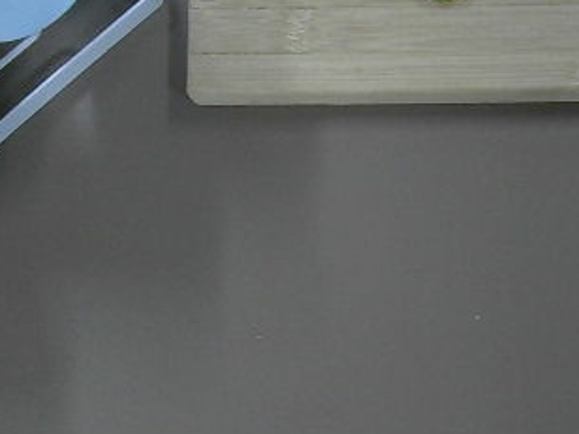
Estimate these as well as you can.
Q1. What depth does the camera see point (320, 166) at?
A. 42 cm B. 20 cm
A1. A. 42 cm

Q2. At what distance from the camera does point (277, 44) appear?
A. 69 cm B. 112 cm C. 26 cm D. 42 cm
A2. D. 42 cm

Q3. is point (519, 96) closer than 60 cm to the camera
A. No B. Yes
A3. B. Yes

Q4. distance from camera to point (420, 331)?
A. 423 cm B. 40 cm C. 88 cm D. 193 cm
A4. B. 40 cm

Q5. Checking: how far is point (74, 222) from my camera right now?
A. 74 cm B. 43 cm
A5. B. 43 cm

Q6. For the log: distance between point (277, 44) and point (119, 55)?
A. 38 cm B. 18 cm C. 8 cm D. 81 cm
A6. C. 8 cm

Q7. What's the camera depth reading for point (220, 367)?
A. 64 cm B. 41 cm C. 26 cm
A7. B. 41 cm

Q8. Point (320, 166) is how far from point (74, 222)?
A. 4 cm B. 7 cm C. 21 cm D. 12 cm
A8. D. 12 cm

